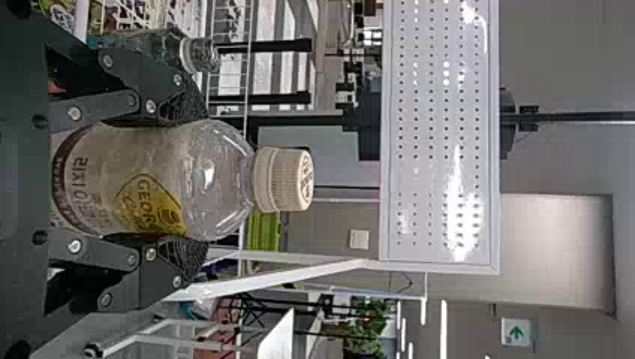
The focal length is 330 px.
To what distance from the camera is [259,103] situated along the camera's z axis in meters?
1.84

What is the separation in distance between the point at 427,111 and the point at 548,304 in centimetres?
202.0

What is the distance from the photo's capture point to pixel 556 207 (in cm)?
198.2

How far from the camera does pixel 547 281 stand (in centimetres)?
194.7

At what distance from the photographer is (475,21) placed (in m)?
0.56

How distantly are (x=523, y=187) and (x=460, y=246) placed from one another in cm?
247.3

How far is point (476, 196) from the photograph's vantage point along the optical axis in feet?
1.74

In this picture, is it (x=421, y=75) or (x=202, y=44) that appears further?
(x=421, y=75)

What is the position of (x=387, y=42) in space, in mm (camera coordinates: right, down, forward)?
(113, -237, 566)

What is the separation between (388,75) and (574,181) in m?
2.36

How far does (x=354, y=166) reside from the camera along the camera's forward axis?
2217 mm

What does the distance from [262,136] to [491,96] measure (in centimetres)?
199.1

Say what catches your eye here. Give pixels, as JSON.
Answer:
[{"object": "cream cap", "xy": [283, 180]}]

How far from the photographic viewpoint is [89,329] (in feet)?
4.93

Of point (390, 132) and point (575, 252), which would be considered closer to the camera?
point (390, 132)

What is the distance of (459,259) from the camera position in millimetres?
525

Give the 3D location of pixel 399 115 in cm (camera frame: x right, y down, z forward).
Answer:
(13.0, -10.6, 55.1)

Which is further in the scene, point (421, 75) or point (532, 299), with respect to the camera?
point (532, 299)
